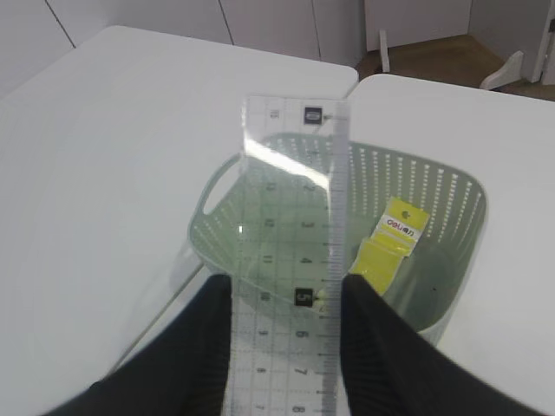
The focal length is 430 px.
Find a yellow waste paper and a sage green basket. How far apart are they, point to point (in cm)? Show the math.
Yellow waste paper: at (391, 247), depth: about 38.3 cm
Sage green basket: at (433, 199), depth: about 36.0 cm
Offset across the image: about 5.2 cm
Depth offset = 38.3 - 36.0 = 2.3 cm
Straight-line distance = sqrt(offset across the image^2 + depth offset^2) = sqrt(5.2^2 + 2.3^2) = 5.7 cm
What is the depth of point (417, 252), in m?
0.385
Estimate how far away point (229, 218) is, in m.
0.390
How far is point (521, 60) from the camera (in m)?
1.516
